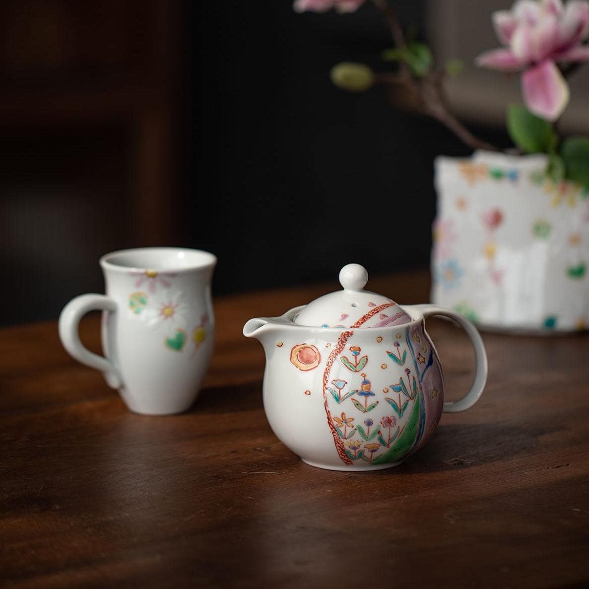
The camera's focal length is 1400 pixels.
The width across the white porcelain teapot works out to 14 cm.
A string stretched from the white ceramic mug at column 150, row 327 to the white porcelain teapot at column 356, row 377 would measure 19 cm.
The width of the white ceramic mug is 11 cm.
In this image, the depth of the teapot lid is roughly 88 cm.
